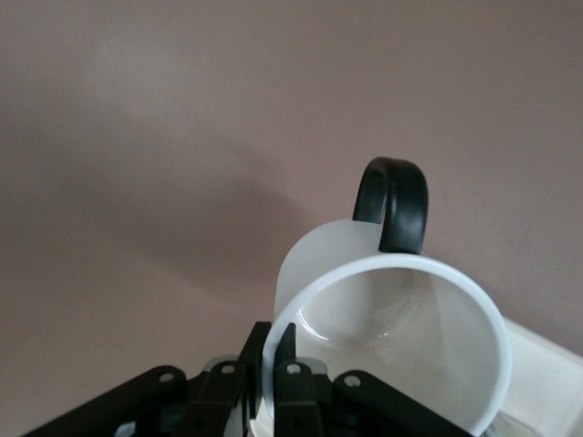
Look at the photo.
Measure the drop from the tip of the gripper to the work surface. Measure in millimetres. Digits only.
174

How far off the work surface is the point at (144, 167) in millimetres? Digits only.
0

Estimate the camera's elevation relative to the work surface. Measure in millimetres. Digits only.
332

